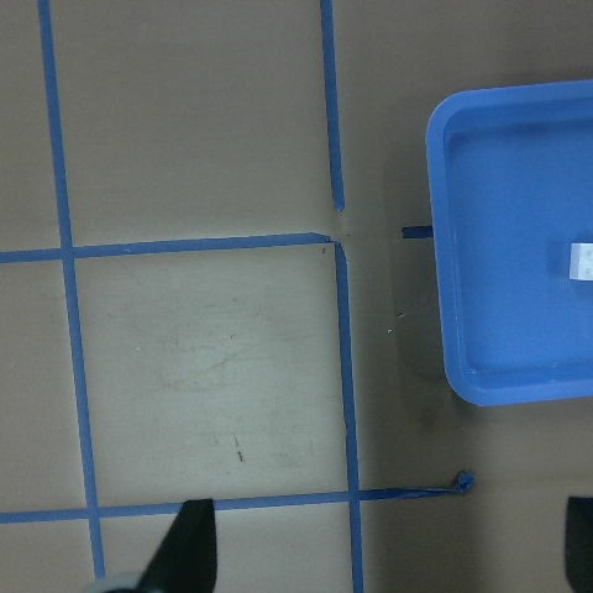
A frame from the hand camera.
Q1. Give the sideways, vertical and forward/back distances from the fingertips to the tray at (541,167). Report lengths in cm.
A1. right by 15.8 cm, then up by 13.7 cm, then forward by 36.3 cm

